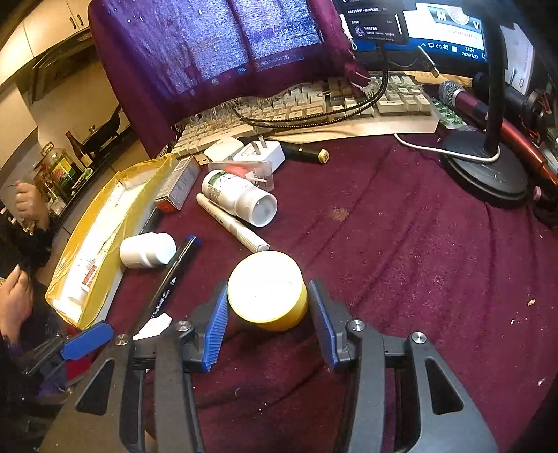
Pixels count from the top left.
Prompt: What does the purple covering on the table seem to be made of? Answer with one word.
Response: Fabric

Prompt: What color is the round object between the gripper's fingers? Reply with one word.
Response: Yellow

Prompt: How far apart, point to point, are the point at pixel x=265, y=286 and the point at pixel x=258, y=153 in centimeters? No need to be exact.
Response: about 15 cm

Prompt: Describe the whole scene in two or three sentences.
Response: A gripper with blue pads reaches over a table covered in dark purple cloth, with a keyboard and a screen at the back. Bottles, pens, a yellow-edged box and other small items are spread over the left side, while a microphone and a black stand are on the right. A person's hands and a kitchen-like area can be seen at the far left.

Prompt: From where this photo was taken, how far away is the point at pixel x=265, y=286 in centimeters? No need to be exact.
Response: about 10 cm

